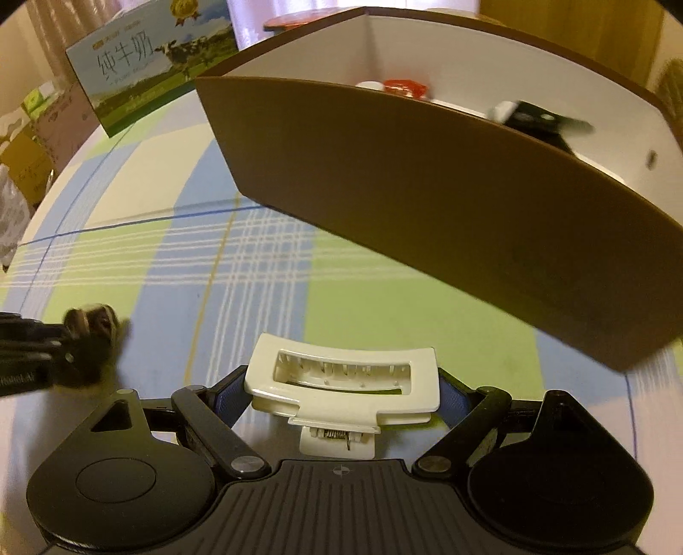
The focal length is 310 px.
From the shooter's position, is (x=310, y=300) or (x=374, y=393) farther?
(x=310, y=300)

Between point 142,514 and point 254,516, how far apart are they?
0.020 metres

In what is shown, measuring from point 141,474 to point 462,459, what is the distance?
2.60 inches

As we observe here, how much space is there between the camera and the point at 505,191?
0.118m

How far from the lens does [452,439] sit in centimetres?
6.6

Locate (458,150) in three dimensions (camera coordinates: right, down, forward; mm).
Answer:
(49, -60, 116)

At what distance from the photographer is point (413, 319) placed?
19.2 centimetres

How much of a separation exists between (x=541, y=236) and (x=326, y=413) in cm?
12.0

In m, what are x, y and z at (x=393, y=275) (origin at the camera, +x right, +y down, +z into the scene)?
(0.036, -0.014, 0.210)

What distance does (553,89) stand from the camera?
0.720 feet

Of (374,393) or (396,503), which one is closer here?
(396,503)

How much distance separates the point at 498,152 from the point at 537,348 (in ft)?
0.416

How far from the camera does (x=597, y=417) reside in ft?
0.465

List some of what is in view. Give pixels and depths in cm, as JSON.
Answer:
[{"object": "table", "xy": [127, 238], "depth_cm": 26.3}, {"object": "milk carton box", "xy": [149, 72], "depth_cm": 35.8}, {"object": "brown storage box", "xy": [427, 205], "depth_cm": 15.5}]

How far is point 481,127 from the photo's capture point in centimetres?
10.1

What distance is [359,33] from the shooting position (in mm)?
272

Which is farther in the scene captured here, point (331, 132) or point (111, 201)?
point (111, 201)

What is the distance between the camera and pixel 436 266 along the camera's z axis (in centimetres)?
19.3
